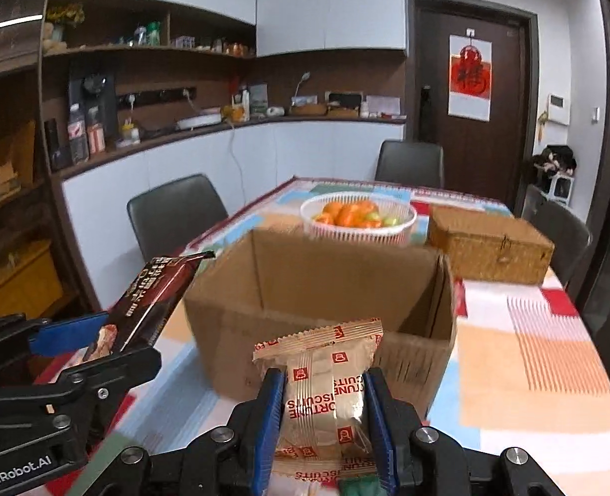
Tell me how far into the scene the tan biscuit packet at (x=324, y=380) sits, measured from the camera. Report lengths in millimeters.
100 mm
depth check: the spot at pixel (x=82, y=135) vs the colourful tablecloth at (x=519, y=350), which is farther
the spot at pixel (x=82, y=135)
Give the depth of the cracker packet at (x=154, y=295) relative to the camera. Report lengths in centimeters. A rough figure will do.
14 cm
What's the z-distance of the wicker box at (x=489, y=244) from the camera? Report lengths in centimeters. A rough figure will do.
50 cm
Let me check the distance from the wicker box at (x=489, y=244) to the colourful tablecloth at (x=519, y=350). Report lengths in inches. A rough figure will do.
8 in
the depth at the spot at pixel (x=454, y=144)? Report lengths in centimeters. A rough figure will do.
212 cm
